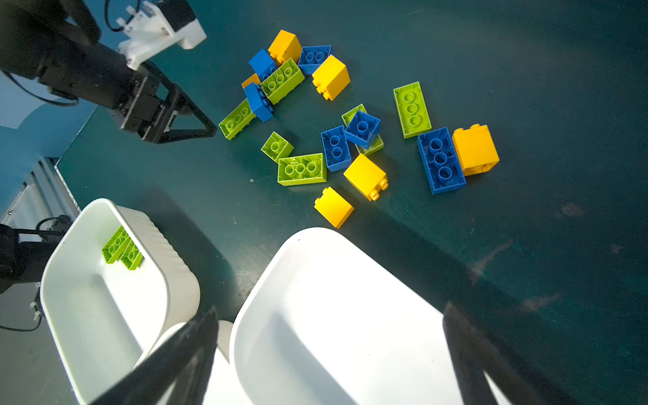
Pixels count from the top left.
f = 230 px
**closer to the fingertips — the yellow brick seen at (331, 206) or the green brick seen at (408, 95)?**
the yellow brick

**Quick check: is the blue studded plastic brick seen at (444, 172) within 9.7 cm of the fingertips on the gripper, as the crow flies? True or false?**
false

